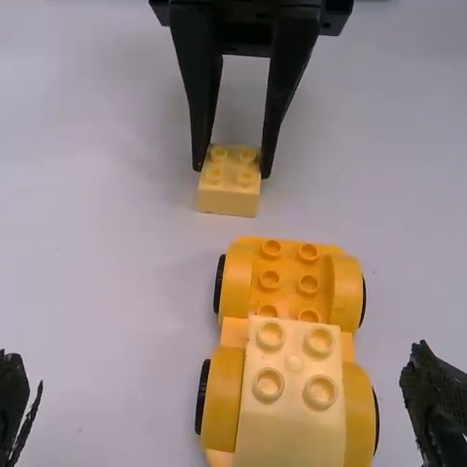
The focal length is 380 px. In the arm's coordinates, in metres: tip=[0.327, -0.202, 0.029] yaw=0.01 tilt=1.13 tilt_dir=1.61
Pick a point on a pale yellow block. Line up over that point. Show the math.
Pale yellow block: pixel (292, 398)
Spot straight below the gripper: (217, 413)
Gap right in the picture ≈ 0.024 m
Gap up in the picture ≈ 0.002 m
Picture right, in the arm's axes = (cos(yaw), sin(yaw)) = (cos(0.01), sin(0.01)) = (1.000, 0.010)
Picture up, in the arm's axes = (-sin(yaw), cos(yaw)) = (-0.010, 1.000)
Move = gap right × picture right + gap up × picture up = 0.024 × (1.000, 0.010) + 0.002 × (-0.010, 1.000) = (0.024, 0.002) m
New position = tip + move = (0.327, -0.202) + (0.024, 0.002) = (0.351, -0.200) m
Distance to move = √(0.024² + 0.002²) = 0.024 m
Lined up already (within 0.02 m)? 0.024 ≥ 0.02, so no
